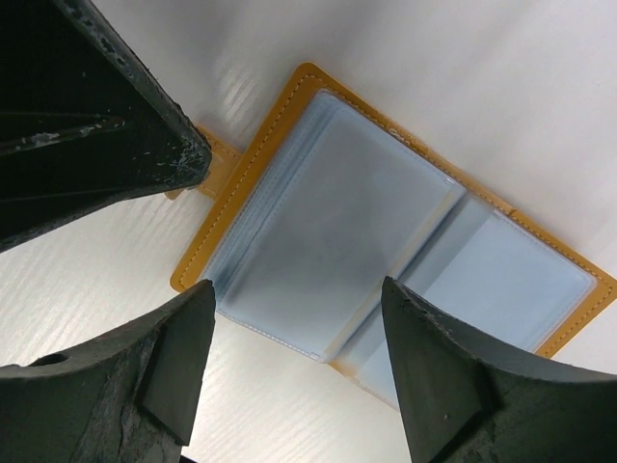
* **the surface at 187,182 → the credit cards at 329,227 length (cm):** 6
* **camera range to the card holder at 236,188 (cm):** 14
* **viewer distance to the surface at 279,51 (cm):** 13
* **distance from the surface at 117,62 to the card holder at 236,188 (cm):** 7
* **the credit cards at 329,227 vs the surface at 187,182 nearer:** surface at 187,182
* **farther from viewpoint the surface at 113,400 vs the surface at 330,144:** surface at 330,144
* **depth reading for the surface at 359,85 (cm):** 14
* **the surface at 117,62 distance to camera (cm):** 7
